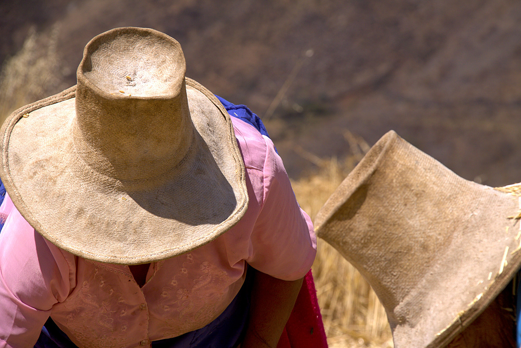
sensor-to-pink sleeve at pixel <281, 226> distance (centimetres) = 117.0
